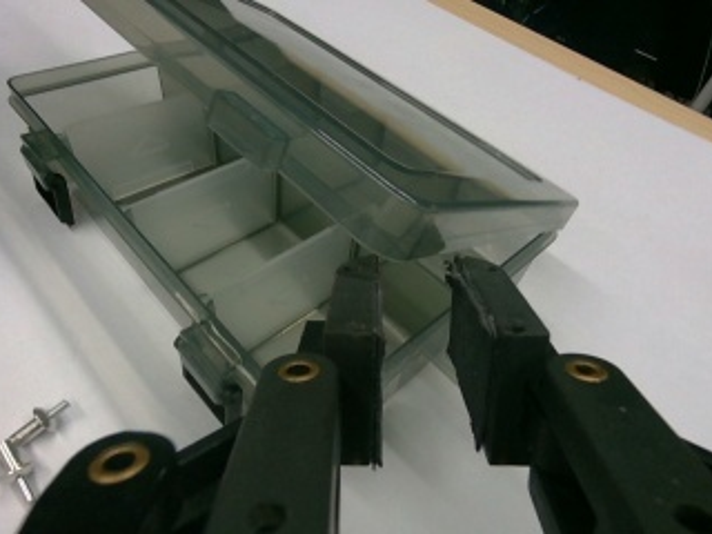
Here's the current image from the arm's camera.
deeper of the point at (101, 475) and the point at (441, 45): the point at (441, 45)
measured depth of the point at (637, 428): 2 inches
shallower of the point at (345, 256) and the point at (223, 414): the point at (223, 414)
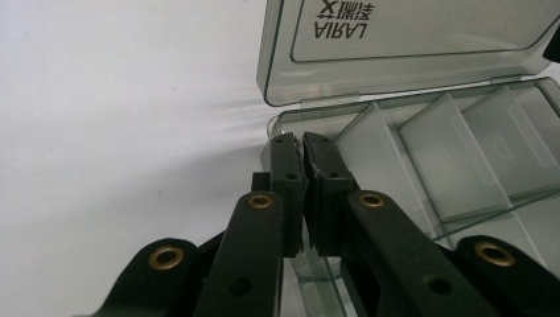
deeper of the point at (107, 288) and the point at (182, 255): the point at (107, 288)
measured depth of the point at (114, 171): 5 inches
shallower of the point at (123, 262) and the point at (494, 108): the point at (123, 262)
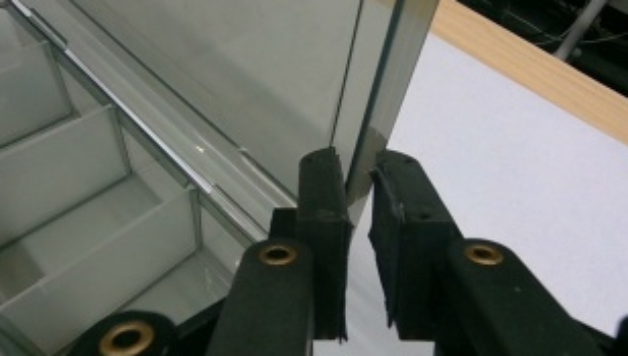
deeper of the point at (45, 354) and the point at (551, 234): the point at (551, 234)
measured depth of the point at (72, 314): 5 inches
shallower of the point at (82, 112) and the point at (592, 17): the point at (82, 112)
